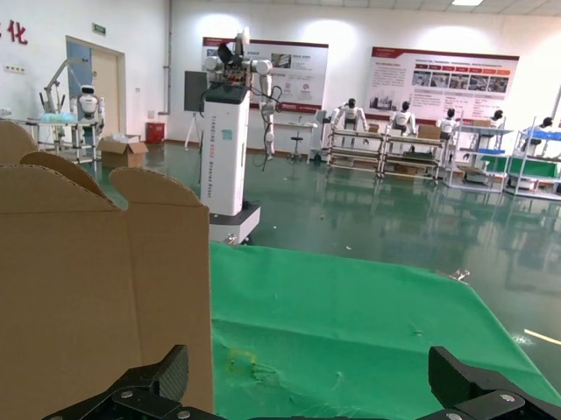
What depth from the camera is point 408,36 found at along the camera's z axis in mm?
5740

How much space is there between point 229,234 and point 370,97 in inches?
186.22

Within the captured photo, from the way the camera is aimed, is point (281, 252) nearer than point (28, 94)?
Yes

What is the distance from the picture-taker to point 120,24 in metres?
5.702

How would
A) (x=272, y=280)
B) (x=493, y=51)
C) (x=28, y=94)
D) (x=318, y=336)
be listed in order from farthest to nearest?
(x=493, y=51) > (x=28, y=94) > (x=272, y=280) > (x=318, y=336)

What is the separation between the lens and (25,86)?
4552 mm

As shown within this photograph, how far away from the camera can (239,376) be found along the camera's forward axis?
16.83 inches

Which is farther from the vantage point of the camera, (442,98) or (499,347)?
(442,98)

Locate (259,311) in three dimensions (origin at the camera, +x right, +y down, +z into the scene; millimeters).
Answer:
(-38, 164, 564)

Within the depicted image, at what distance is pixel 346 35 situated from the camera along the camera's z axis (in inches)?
232.71

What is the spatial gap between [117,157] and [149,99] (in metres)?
1.882

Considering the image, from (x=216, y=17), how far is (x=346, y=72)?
8.561 ft

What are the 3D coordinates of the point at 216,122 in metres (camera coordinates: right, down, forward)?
(-0.453, -0.618, 2.375)

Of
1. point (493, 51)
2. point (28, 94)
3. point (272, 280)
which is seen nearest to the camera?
point (272, 280)

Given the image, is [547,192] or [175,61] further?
[175,61]

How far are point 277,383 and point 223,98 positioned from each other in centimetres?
218.6

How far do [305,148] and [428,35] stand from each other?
2768mm

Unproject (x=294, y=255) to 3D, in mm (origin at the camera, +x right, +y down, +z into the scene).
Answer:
(29, 98, 786)

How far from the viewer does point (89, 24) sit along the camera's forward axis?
17.178ft

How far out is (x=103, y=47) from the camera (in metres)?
5.470

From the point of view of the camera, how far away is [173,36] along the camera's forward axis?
6.472m

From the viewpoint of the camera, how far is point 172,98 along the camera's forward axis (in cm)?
671.8

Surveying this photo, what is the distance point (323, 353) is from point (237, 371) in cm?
12.6
